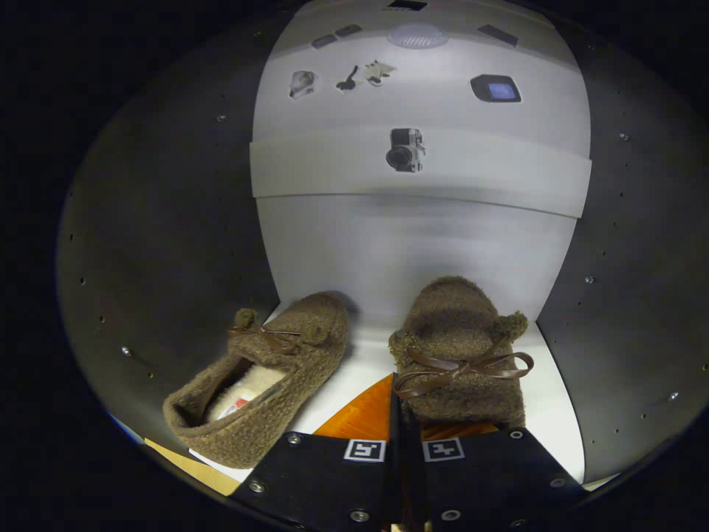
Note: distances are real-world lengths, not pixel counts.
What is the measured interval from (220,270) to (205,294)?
3.0 cm

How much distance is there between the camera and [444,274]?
227 mm

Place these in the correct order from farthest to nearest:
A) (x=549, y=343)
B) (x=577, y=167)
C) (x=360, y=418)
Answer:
(x=549, y=343), (x=577, y=167), (x=360, y=418)

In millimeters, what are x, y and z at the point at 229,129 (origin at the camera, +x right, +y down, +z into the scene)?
(-130, -148, 174)

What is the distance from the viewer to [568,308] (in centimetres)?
16.5

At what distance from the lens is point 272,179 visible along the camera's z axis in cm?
22.3

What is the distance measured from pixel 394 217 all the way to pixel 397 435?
19.0 centimetres

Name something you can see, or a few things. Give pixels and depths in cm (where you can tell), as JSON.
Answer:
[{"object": "dark-walled shoe cabinet", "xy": [166, 244]}, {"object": "white cabinet floor", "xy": [557, 399], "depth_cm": 12.7}, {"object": "pale grey back panel", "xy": [410, 244], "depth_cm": 22.1}, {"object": "brown ribbon bow", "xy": [461, 371]}]

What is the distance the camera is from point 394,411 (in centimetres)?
9.1

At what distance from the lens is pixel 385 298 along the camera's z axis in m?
0.26

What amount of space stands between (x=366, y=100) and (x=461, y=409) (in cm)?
26.0

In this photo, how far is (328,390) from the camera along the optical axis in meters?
0.19

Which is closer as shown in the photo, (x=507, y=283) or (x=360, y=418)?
(x=360, y=418)

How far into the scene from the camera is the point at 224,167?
188 millimetres

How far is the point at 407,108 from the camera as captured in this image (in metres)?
0.16

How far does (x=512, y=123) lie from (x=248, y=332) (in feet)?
0.97

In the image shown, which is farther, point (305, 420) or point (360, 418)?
point (305, 420)

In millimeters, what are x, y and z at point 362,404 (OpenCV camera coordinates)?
(1, 77, 101)
